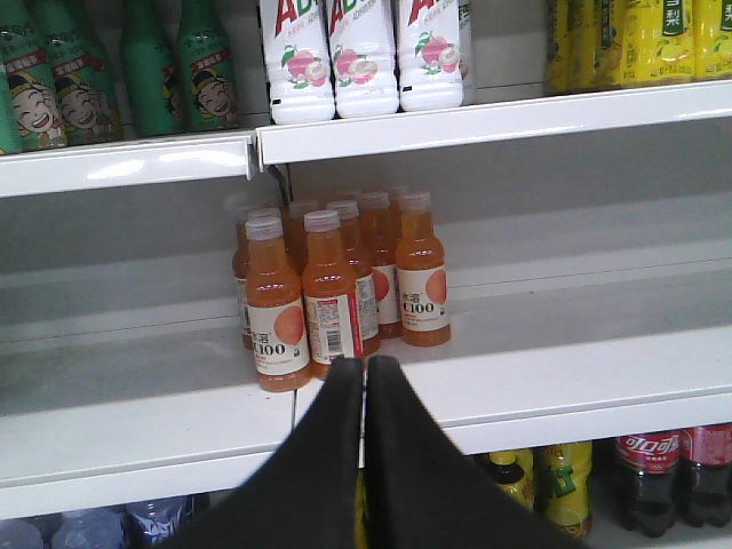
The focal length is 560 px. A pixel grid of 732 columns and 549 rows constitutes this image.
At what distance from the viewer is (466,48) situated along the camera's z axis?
71.2 cm

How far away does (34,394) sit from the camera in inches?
27.89

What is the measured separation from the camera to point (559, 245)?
0.881 metres

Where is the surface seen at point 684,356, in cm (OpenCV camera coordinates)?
(36.4, 11.1, 64.4)

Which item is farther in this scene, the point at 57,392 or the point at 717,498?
the point at 717,498

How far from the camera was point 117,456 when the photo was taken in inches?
21.98

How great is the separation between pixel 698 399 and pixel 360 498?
577mm

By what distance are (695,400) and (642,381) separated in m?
0.051

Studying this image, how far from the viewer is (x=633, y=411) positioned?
1.861 feet

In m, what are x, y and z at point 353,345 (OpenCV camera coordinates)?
(-0.010, 0.103, 0.660)

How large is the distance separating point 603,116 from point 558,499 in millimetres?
522

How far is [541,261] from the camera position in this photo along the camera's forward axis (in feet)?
2.904

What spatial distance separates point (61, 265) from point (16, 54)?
0.370 metres

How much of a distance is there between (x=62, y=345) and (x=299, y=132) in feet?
1.962

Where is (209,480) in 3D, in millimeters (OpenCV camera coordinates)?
(-145, 213, 545)

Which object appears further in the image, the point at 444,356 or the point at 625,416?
the point at 444,356

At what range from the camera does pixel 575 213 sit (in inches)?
34.26

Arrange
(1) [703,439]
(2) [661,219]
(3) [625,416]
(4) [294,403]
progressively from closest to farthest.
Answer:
1. (3) [625,416]
2. (4) [294,403]
3. (1) [703,439]
4. (2) [661,219]

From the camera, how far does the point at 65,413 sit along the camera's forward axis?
653 millimetres

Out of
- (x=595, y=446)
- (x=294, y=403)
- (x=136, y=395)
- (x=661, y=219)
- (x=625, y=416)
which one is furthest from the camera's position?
(x=661, y=219)

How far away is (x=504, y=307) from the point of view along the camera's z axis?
83.8cm

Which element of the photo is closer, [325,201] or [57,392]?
[57,392]

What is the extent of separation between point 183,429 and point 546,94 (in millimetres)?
634
